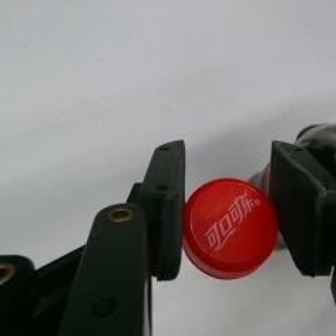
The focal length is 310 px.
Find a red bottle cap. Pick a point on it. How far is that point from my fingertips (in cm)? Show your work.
Where the fingertips would meet: pixel (232, 186), depth ≈ 11.4 cm
Red bottle cap: pixel (229, 226), depth ≈ 9.6 cm
Forward = object depth - fingertip depth = 9.6 - 11.4 = -1.8 cm
Right of the fingertips ≈ -0.2 cm
Down from the fingertips ≈ 1.2 cm
Straight-line distance = √(forward² + right² + down²) = √((-1.8)² + (-0.2)² + 1.2²) = 2.2 cm
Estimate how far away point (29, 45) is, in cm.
27.7
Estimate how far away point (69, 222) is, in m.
0.241
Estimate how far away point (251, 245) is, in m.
0.095
